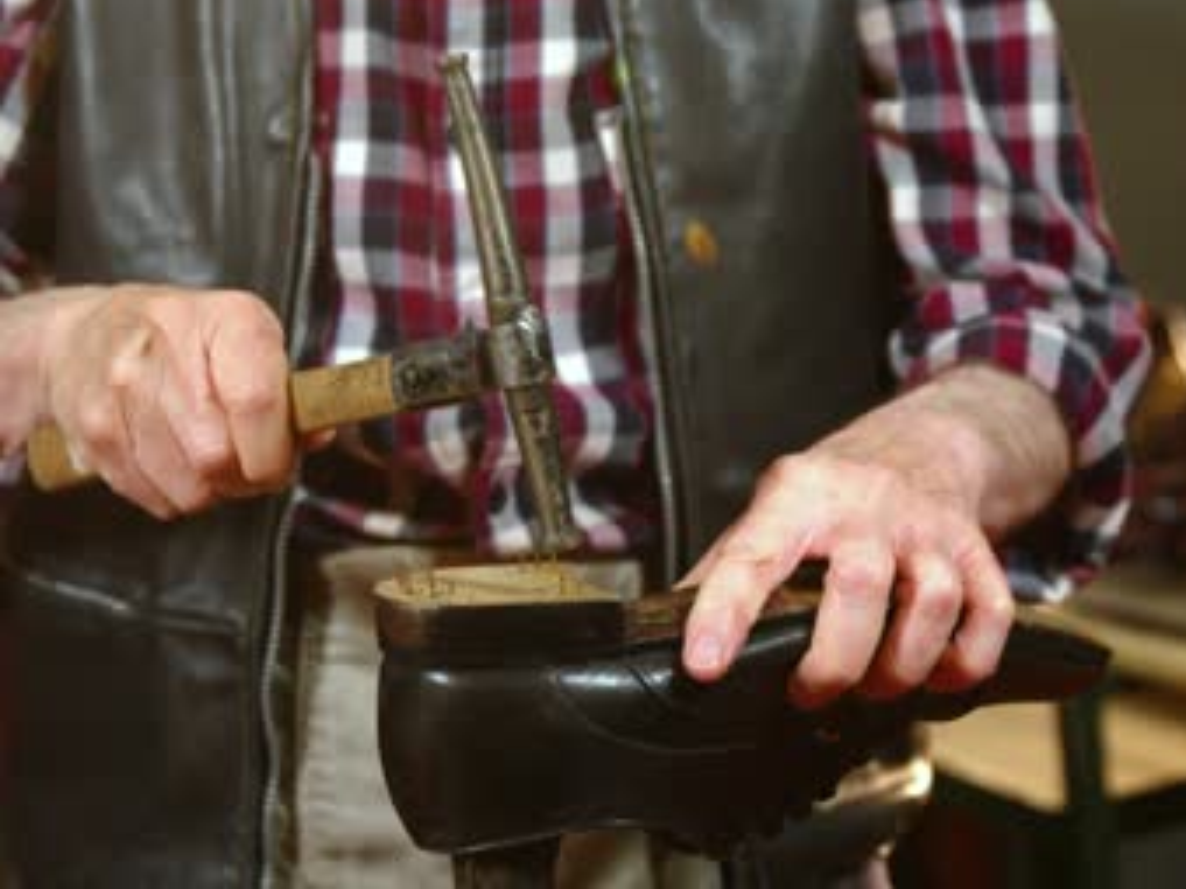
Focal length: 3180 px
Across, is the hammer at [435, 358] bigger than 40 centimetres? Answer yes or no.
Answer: no
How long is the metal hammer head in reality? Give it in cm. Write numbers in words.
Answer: nineteen centimetres
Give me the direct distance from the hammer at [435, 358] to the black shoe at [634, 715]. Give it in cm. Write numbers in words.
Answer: fifteen centimetres
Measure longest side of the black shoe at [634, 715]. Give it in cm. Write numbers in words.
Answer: twenty-five centimetres
